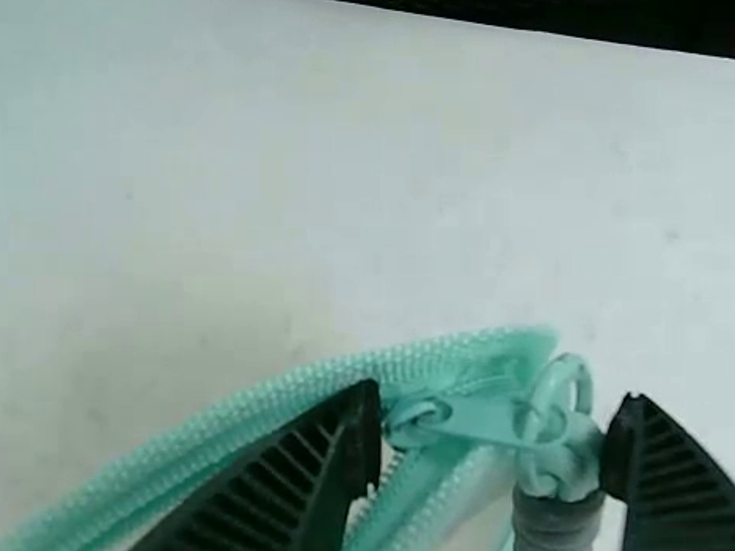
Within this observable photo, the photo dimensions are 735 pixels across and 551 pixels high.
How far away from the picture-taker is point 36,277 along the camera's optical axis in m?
0.330

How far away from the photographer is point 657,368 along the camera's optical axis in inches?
11.56

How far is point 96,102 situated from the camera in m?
0.361

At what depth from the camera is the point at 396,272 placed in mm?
317

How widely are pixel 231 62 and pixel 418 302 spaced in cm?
15.7

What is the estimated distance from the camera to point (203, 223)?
0.333m

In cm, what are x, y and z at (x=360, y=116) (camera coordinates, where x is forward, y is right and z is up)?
(34.7, -0.3, 7.7)

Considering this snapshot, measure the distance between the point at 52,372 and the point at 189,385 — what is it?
0.193ft

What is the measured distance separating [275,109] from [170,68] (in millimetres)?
58

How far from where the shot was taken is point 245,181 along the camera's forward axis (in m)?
0.340

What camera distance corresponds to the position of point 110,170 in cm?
34.7

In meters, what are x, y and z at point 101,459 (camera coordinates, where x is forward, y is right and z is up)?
(0.298, -0.108, -0.075)

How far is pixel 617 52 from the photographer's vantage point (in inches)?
13.80

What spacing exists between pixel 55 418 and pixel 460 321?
0.574ft

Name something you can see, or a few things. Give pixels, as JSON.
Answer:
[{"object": "pouch", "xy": [222, 435]}]
